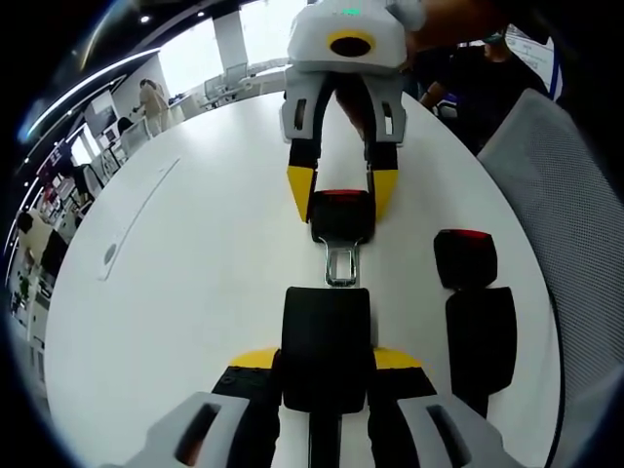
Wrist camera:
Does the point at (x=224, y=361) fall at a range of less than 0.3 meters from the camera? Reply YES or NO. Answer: YES.
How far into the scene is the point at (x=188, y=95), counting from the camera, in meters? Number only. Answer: 2.752
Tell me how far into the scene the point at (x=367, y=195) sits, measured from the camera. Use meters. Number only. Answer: 0.171
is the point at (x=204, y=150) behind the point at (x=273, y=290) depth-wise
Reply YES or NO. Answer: YES.
